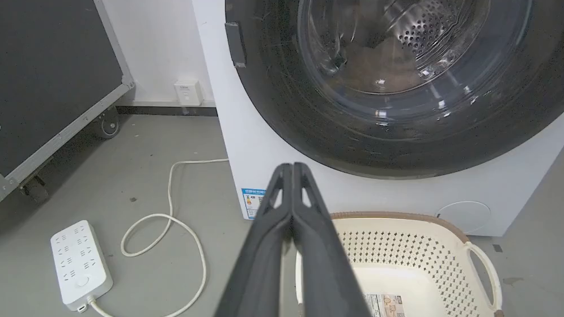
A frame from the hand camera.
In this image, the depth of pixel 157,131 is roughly 1180 mm.
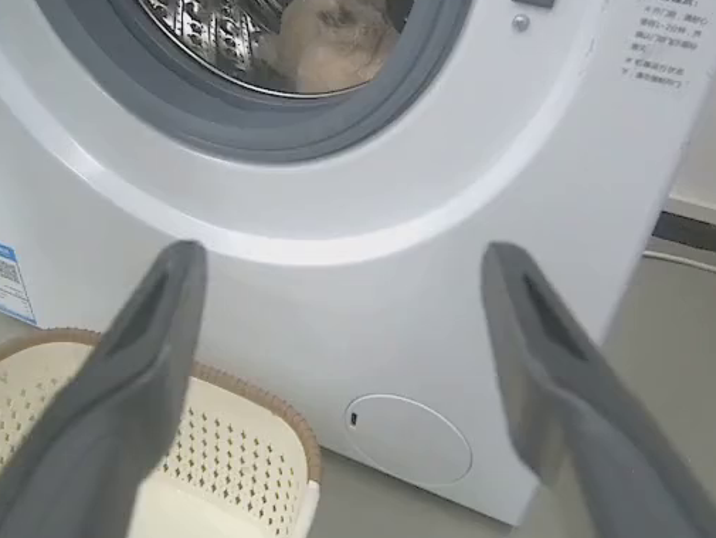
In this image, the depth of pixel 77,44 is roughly 511 mm.
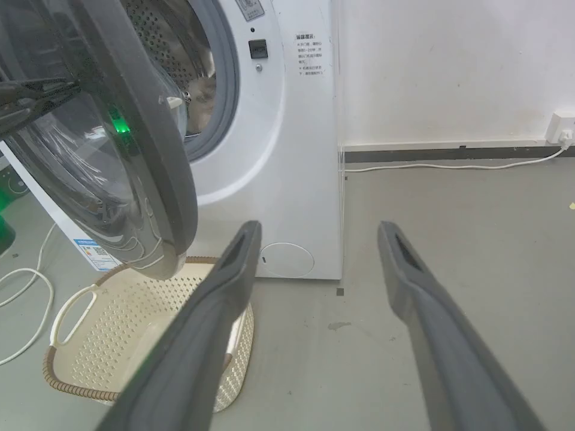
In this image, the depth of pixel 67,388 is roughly 418 mm.
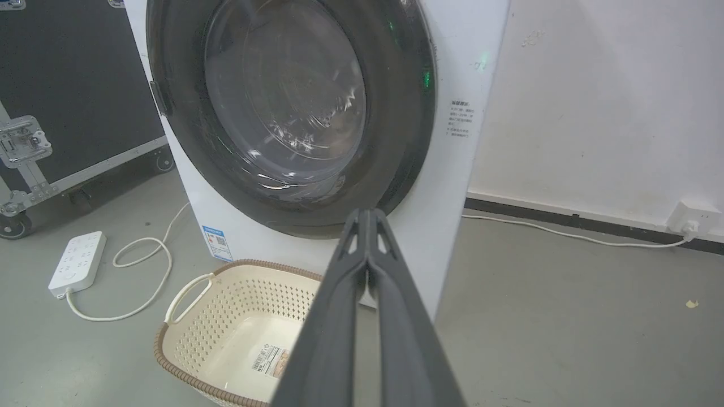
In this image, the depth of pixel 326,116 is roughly 474 mm.
